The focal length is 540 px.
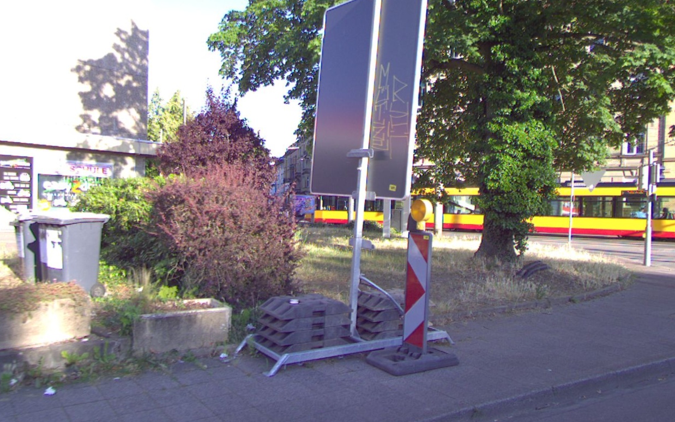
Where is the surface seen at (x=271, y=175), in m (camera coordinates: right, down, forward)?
(-1.62, -0.83, 13.10)

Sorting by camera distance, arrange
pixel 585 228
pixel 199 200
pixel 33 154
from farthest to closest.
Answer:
pixel 585 228, pixel 33 154, pixel 199 200

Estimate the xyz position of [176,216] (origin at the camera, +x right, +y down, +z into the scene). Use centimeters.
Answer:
(-189, 6, 619)

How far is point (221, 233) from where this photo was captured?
19.6 feet

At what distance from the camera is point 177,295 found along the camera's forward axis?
216 inches

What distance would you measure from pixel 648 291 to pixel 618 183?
26194mm

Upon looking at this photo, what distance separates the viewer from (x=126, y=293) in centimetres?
675

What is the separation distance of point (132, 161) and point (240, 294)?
21.9 meters

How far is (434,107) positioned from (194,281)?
12.8m

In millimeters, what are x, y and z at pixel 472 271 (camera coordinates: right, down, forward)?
(2368, 1040, 9899)

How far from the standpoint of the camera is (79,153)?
2350cm

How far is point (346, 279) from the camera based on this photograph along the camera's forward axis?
28.2ft

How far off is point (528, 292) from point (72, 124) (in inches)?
841

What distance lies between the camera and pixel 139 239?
7.97 meters

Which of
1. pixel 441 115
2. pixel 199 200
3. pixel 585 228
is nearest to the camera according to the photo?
pixel 199 200

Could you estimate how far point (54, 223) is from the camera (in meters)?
6.16

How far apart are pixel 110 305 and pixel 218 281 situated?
1.24 metres

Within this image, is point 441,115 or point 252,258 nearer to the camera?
point 252,258

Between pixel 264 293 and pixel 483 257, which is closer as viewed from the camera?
pixel 264 293

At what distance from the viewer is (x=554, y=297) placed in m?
8.52

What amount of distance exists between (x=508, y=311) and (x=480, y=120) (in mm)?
5175

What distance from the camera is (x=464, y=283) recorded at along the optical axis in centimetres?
878
